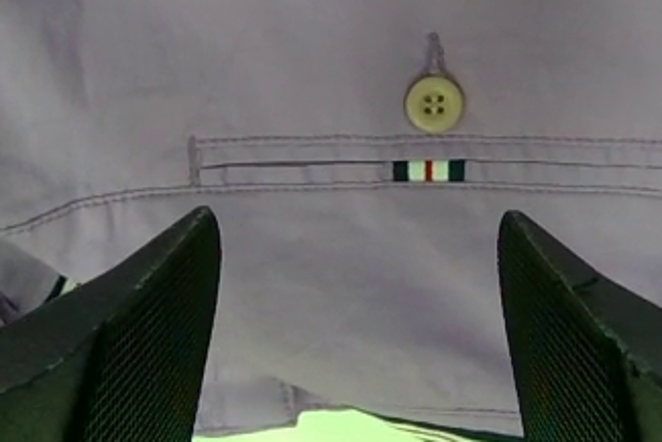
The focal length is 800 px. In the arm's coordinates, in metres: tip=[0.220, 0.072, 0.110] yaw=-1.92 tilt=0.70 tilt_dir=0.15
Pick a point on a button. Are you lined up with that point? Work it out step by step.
Button: pixel (436, 102)
Spot straight below the gripper: (459, 127)
Gap right in the image ≈ -0.006 m
Gap up in the image ≈ 0.006 m
Image right, in the arm's axes = (cos(yaw), sin(yaw)) = (cos(-1.92), sin(-1.92)) = (-0.342, -0.940)
Image up, in the arm's axes = (-sin(yaw), cos(yaw)) = (0.940, -0.342)
Move = gap right × image right + gap up × image up = -0.006 × (-0.342, -0.940) + 0.006 × (0.940, -0.342) = (0.008, 0.004) m
New position = tip + move = (0.220, 0.072) + (0.008, 0.004) = (0.228, 0.076) m
Length of the move = √(0.008² + 0.004²) = 0.009 m
Lined up (within 0.02 m)? 0.009 < 0.02, so yes
